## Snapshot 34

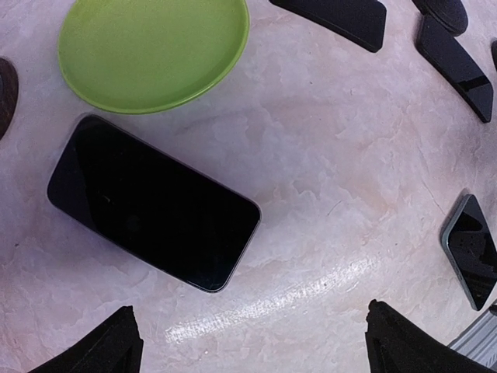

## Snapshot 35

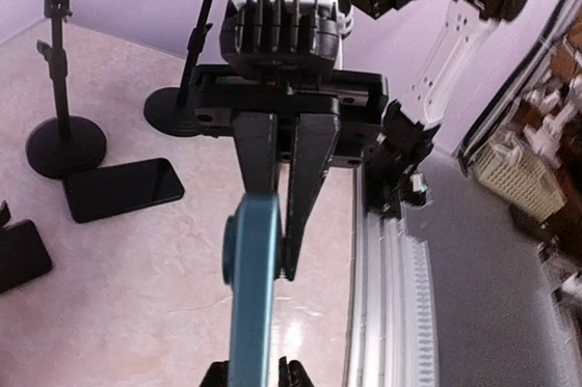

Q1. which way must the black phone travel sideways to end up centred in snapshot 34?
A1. left

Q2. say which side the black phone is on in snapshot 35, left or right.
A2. left

